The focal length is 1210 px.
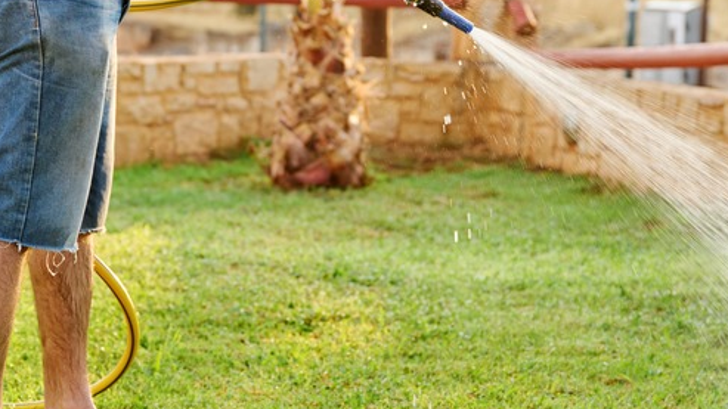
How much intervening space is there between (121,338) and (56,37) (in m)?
1.52

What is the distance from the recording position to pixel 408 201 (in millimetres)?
6076

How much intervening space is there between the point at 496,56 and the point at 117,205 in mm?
3050

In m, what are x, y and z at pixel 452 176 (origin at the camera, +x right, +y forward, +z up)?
(0.49, 6.76, 0.16)

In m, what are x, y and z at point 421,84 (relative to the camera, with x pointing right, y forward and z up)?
(0.36, 7.59, 0.75)

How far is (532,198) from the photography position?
6.07 metres

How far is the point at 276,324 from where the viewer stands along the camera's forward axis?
375 cm

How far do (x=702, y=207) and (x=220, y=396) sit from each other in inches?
124

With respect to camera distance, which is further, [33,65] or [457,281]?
[457,281]

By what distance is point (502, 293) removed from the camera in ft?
13.5

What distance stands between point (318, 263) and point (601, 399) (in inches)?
64.7

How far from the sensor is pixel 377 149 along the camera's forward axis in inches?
298

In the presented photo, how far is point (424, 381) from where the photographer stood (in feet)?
10.5

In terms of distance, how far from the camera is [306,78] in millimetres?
6369

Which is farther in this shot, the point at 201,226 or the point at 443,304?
the point at 201,226

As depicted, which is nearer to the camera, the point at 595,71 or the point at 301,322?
the point at 301,322

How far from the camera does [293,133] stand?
6.34m

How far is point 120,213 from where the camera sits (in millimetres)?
5523

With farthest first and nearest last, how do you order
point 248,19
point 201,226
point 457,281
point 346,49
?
1. point 248,19
2. point 346,49
3. point 201,226
4. point 457,281

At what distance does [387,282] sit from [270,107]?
11.4ft

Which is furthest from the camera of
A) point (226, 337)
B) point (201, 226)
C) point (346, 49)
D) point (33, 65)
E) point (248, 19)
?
point (248, 19)

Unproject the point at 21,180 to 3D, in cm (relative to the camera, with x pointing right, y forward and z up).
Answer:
(-64, 227, 4)

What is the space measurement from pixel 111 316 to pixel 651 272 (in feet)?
6.40
